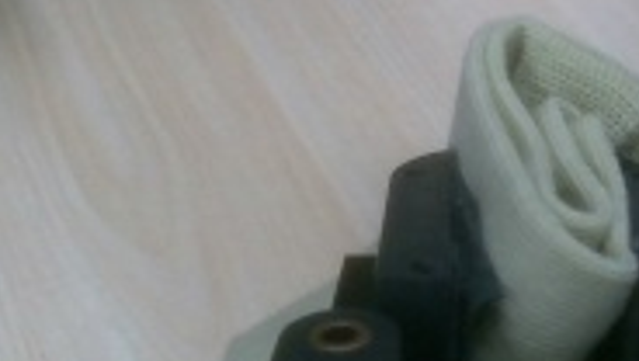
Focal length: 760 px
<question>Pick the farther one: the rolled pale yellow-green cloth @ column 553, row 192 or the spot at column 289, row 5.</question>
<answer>spot at column 289, row 5</answer>
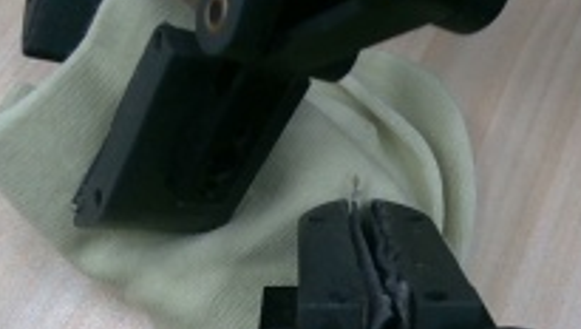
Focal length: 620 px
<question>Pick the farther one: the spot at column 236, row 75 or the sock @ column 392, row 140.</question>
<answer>sock @ column 392, row 140</answer>
